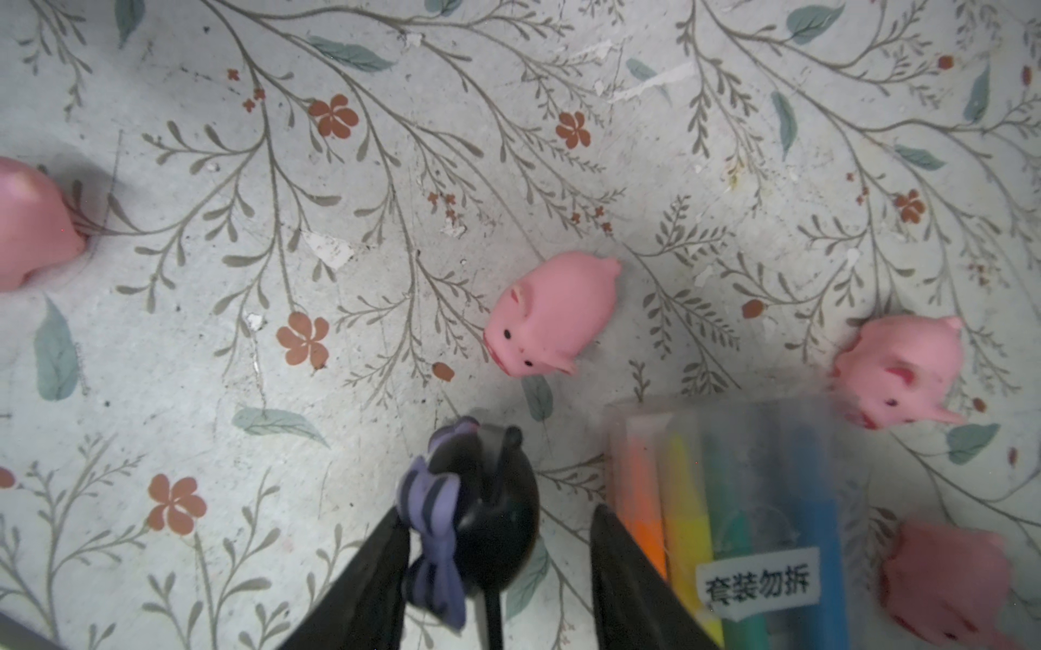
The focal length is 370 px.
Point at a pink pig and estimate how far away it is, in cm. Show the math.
Pixel: (551, 312)
Edges: (513, 285), (593, 337)
Size in pixels = √((593 − 513)² + (337 − 285)²) = 95 px
Real size ≈ 3.2 cm
Depth = focal length × real size / size in pixels = 370 × 3.2 / 95 = 12.5 cm
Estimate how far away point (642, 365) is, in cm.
14.6
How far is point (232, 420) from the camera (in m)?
0.122
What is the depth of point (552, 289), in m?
0.115
